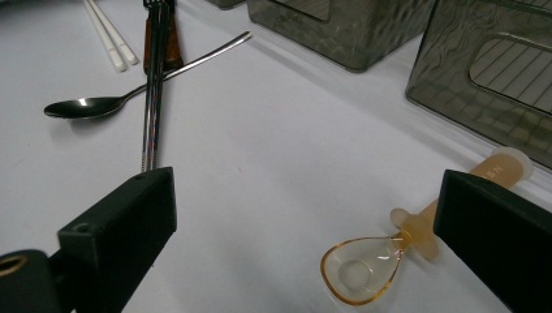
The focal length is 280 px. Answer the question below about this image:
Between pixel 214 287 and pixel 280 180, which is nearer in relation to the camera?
pixel 214 287

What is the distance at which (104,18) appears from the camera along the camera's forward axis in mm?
331

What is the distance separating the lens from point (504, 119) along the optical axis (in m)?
0.166

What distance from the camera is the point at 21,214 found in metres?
0.167

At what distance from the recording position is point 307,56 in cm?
25.2

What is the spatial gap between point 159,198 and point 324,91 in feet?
0.560

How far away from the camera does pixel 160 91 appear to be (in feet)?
0.737

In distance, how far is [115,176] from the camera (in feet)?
0.592

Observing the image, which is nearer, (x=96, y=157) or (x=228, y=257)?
(x=228, y=257)

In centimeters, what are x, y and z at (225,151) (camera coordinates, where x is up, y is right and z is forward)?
(0.3, -3.3, 18.8)

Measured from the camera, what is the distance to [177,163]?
0.603 ft

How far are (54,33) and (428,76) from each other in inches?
15.26

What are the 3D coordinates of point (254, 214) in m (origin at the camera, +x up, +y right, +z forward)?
(-0.032, -0.012, 0.157)

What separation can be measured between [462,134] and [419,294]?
0.364 ft

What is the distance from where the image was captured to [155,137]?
197 millimetres

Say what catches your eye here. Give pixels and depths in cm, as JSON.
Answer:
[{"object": "amber plastic spoon", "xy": [365, 265], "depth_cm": 13.5}, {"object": "metal spoon", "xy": [85, 106], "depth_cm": 21.1}]

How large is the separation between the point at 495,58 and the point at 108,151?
0.293m

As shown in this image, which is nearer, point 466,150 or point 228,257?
point 228,257
